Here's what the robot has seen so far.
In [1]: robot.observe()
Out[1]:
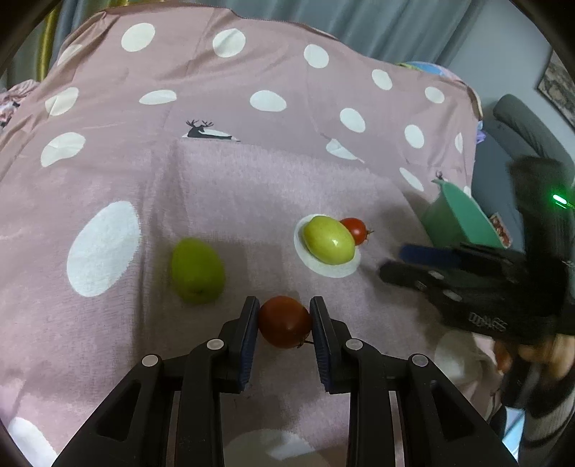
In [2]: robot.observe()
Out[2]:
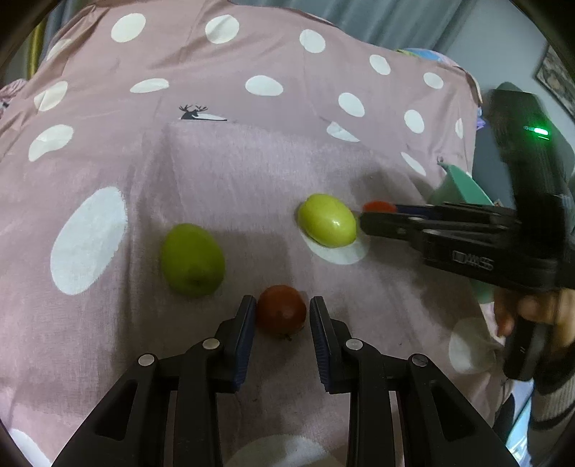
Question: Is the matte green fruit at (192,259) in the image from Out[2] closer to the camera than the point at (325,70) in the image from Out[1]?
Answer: Yes.

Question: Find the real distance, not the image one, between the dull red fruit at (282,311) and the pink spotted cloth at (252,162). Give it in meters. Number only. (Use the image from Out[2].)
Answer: 0.130

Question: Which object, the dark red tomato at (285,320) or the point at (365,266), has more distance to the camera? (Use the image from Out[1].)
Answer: point at (365,266)

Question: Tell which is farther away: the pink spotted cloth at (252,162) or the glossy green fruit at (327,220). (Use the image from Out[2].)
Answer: pink spotted cloth

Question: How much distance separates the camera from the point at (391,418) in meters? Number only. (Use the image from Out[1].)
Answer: 0.041

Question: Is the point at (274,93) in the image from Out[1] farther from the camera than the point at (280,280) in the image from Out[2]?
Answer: Yes.

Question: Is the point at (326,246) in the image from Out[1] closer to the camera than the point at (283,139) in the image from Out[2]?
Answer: Yes.

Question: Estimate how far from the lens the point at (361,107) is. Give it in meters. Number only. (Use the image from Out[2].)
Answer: 0.407

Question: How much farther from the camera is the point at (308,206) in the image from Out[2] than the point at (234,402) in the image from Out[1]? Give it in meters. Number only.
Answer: 0.058

